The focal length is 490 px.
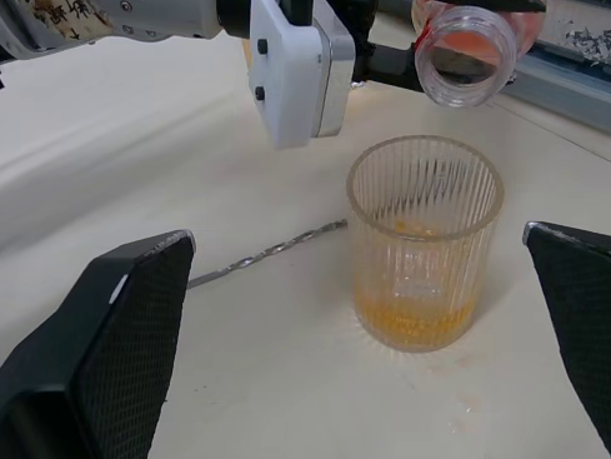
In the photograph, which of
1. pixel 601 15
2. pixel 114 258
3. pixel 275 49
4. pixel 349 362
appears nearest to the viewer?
pixel 114 258

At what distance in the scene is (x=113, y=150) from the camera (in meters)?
0.394

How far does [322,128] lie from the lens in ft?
0.618

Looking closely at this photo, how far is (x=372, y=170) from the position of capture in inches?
9.24

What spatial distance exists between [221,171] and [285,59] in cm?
21.2

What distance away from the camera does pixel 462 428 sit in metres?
0.234

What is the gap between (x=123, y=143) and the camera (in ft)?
1.312

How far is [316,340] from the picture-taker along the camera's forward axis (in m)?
0.271

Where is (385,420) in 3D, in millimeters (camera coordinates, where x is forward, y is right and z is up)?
(240, 38, -92)

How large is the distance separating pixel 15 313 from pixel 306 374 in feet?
0.589

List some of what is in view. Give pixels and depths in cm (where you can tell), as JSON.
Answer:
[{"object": "uncapped juice bottle", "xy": [492, 28], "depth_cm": 19.7}, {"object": "glass", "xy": [422, 240]}]

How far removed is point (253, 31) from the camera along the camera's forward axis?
185 millimetres

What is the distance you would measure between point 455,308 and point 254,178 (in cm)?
18.2

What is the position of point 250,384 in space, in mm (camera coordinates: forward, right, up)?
(257, -28, -79)

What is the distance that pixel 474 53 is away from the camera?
205mm

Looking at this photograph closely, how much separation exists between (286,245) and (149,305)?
23.9 centimetres

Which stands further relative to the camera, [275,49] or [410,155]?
[410,155]

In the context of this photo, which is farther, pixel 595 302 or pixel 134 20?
pixel 134 20
